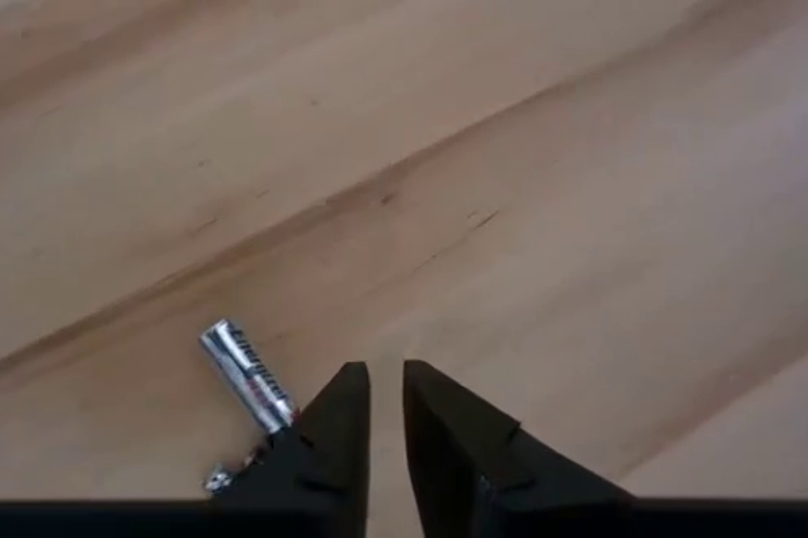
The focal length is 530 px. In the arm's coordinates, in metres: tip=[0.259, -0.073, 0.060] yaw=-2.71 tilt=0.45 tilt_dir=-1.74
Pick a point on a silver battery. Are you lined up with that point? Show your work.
Silver battery: pixel (248, 375)
Where the gripper would land: (310, 357)
Error right in the picture ≈ -0.021 m
Error up in the picture ≈ -0.005 m
Picture right, in the arm's axes = (cos(yaw), sin(yaw)) = (cos(-2.71), sin(-2.71)) = (-0.908, -0.418)
Picture up, in the arm's axes = (-sin(yaw), cos(yaw)) = (0.418, -0.908)
Move = error right · picture right + error up · picture up = -0.021 · (-0.908, -0.418) + (-0.005) · (0.418, -0.908) = (0.017, 0.013) m
Goal = tip + move = (0.259, -0.073) + (0.017, 0.013) = (0.276, -0.060) m
Distance to move = √(0.017² + 0.013²) = 0.021 m
Lined up (within 0.02 m)? 0.021 ≥ 0.02, so no
